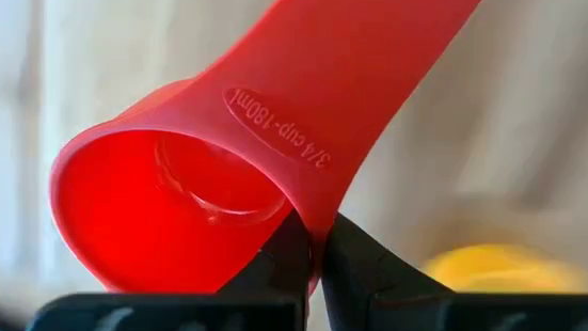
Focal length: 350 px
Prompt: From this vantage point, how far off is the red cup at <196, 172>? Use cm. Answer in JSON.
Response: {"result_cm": 12.9}

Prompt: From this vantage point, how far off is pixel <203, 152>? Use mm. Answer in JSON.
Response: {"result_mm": 127}

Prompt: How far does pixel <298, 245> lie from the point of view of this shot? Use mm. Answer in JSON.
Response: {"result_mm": 78}

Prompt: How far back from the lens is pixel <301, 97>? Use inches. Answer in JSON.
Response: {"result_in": 3.4}

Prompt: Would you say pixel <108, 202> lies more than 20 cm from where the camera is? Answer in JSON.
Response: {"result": false}

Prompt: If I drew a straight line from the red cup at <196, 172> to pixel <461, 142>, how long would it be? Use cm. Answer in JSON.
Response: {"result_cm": 13.3}

